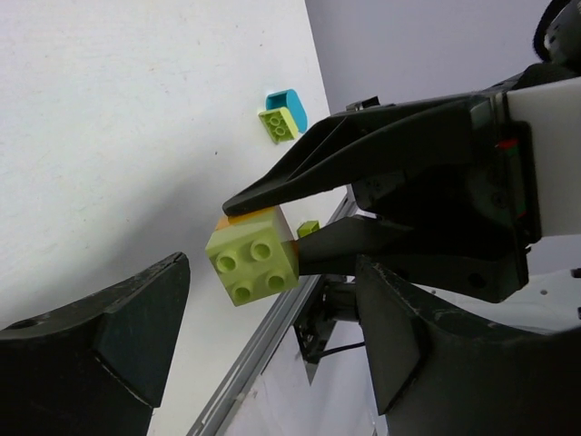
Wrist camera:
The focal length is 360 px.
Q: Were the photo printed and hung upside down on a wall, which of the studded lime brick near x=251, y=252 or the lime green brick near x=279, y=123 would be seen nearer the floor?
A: The lime green brick.
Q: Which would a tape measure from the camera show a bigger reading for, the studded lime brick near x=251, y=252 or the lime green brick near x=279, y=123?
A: The lime green brick.
